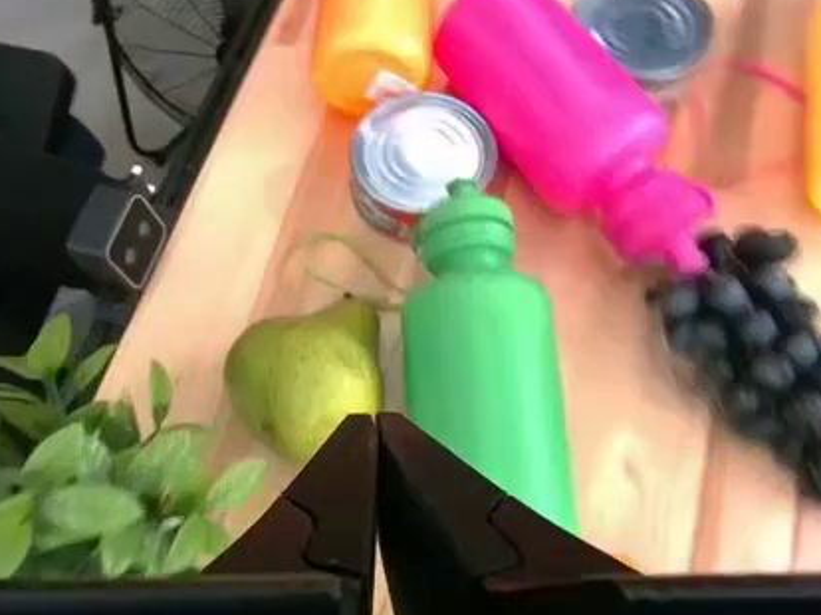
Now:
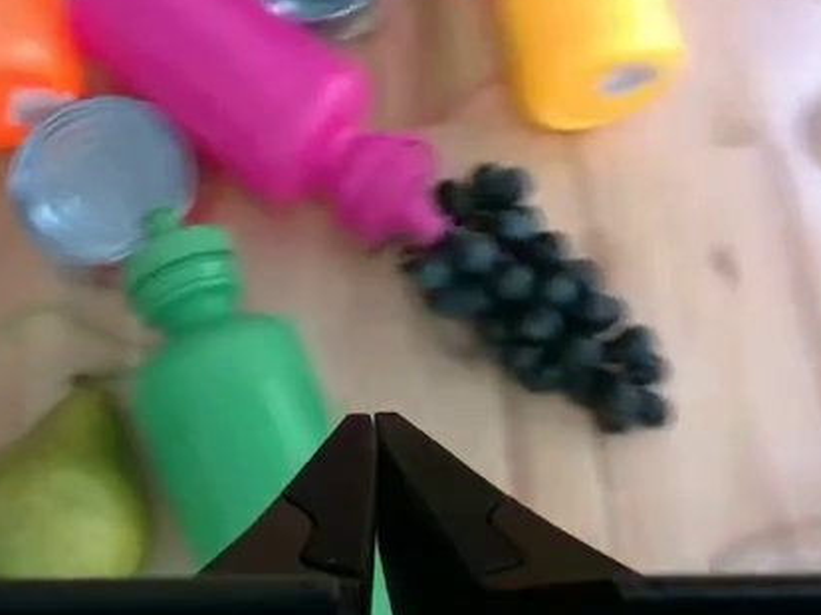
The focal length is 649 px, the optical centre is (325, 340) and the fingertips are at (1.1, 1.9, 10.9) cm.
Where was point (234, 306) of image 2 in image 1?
[504, 266]
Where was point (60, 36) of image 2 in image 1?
[426, 41]
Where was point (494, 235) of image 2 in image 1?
[747, 285]
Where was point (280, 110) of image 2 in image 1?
[586, 130]
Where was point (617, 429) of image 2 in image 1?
[820, 496]
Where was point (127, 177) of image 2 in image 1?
[443, 153]
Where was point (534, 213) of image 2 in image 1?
[795, 284]
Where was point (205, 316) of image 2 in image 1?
[481, 264]
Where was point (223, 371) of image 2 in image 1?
[486, 301]
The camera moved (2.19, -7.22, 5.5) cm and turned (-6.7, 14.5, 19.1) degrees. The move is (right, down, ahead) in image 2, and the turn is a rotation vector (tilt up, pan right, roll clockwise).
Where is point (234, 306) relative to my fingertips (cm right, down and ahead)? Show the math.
Same point in image 1: (504, 266)
Lens distortion: small
With the camera's turn undone = (504, 266) rotated by (6.7, -14.5, -19.1) degrees = (294, 165)
Parallax in y = 165 - 306 = -141 px
Pixels from centre = 165 - 340 = -175 px
Depth = (focal length * move down - pixels from centre * move ahead) / parallax = (649 * (-7.22) - (-175) * 5.5) / (-141) = (-4685.78 - (-962.5)) / (-141) = -3723.28 / (-141) = 26.4 cm
Right of the camera = (x - centre x) * depth / focal length = (234 - 325) * 26.4 / 649 = -3.7 cm
Down from the camera = (y - centre y) * depth / focal length = (306 - 340) * 26.4 / 649 = -1.4 cm
From the fingertips = (right, down, depth) - fingertips = (-3.7, -1.4, 26.4) - (1.1, 1.9, 10.9) = (-4.8, -3.3, 15.5) cm
Would closing now pinch that exact spot? no
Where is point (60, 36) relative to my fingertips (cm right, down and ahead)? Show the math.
Same point in image 1: (426, 41)
Lens distortion: small
With the camera's turn undone = (426, 41) rotated by (6.7, -14.5, -19.1) degrees = (140, -50)
Parallax in y = -50 - 36 = -86 px
Pixels from centre = -50 - 340 = -390 px
Depth = (focal length * move down - pixels from centre * move ahead) / parallax = (649 * (-7.22) - (-390) * 5.5) / (-86) = (-4685.78 - (-2145)) / (-86) = -2540.78 / (-86) = 29.5 cm
Right of the camera ~ -12.1 cm
Down from the camera ~ -14.0 cm
From the fingertips = (right, down, depth) - fingertips = (-12.1, -14.0, 29.5) - (1.1, 1.9, 10.9) = (-13.2, -15.9, 18.6) cm
Would closing now pinch that exact spot? no
